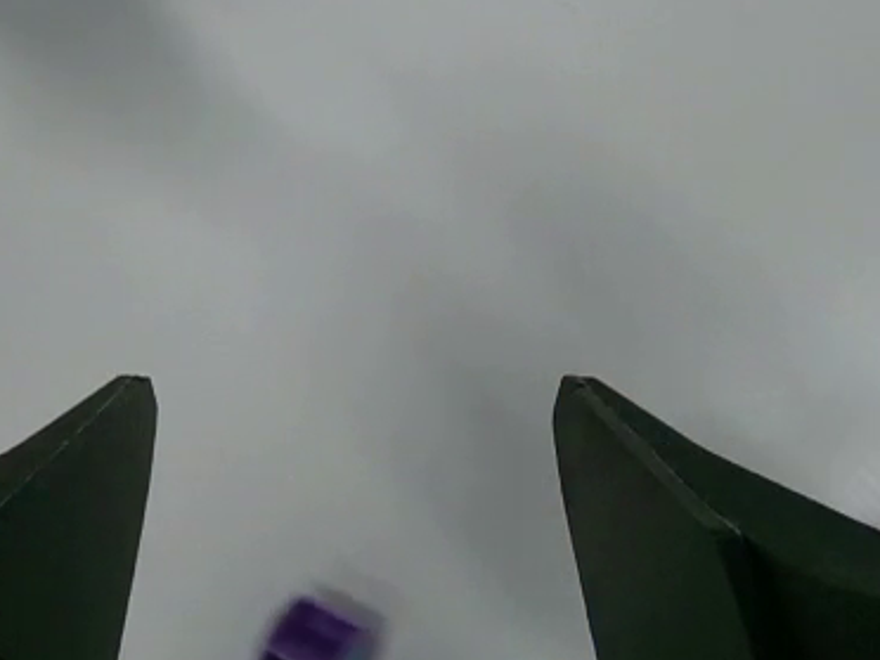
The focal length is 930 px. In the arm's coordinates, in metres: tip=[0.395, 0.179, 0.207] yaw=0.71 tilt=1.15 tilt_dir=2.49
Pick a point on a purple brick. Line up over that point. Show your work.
Purple brick: pixel (318, 656)
Where the gripper would land: (605, 460)
Gap right in the image ≈ -0.100 m
Gap up in the image ≈ -0.069 m
Image right, in the arm's axes = (cos(yaw), sin(yaw)) = (cos(0.71), sin(0.71)) = (0.758, 0.652)
Image up, in the arm's axes = (-sin(yaw), cos(yaw)) = (-0.652, 0.758)
Move = gap right × image right + gap up × image up = -0.100 × (0.758, 0.652) + (-0.069) × (-0.652, 0.758) = (-0.031, -0.118) m
Goal = tip + move = (0.395, 0.179) + (-0.031, -0.118) = (0.364, 0.061) m
Distance to move = √((-0.031)² + (-0.118)²) = 0.122 m
Already lined up (within 0.02 m)? 0.122 ≥ 0.02, so no
